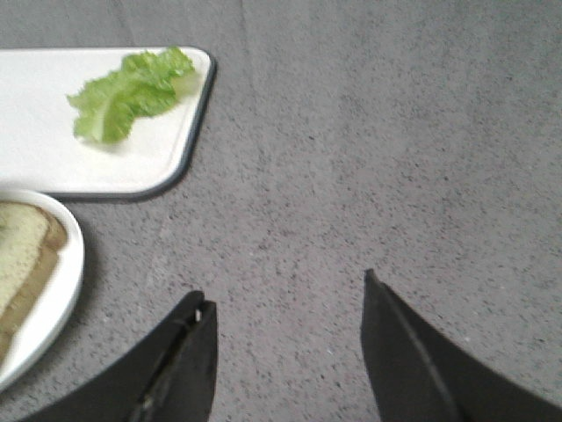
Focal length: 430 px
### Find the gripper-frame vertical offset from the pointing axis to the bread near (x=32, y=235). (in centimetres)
For the arm to point straight at the bread near (x=32, y=235), its up/down shift in the gripper's frame is 6.5 cm down.

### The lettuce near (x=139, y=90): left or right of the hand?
In the photo, the lettuce near (x=139, y=90) is found to the left of the gripper.

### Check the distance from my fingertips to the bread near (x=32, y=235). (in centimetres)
Measured from the fingertips, the bread near (x=32, y=235) is 27.5 cm away.

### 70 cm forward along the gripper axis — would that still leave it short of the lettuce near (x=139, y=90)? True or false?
False

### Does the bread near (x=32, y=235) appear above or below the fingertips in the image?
In the image, the bread near (x=32, y=235) is above the fingertips.

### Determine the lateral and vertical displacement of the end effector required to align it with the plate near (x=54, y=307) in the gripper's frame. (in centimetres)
The sideways and vertical offset from the gripper's axis to the plate near (x=54, y=307) is 15.7 cm left and 10.1 cm down.

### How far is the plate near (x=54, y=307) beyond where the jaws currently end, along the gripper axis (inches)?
The forward distance from the fingertips along the gripper's pointing direction to the plate near (x=54, y=307) is 6.1 in.

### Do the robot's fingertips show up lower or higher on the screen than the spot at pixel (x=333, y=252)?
The robot's fingertips are lower in the image.

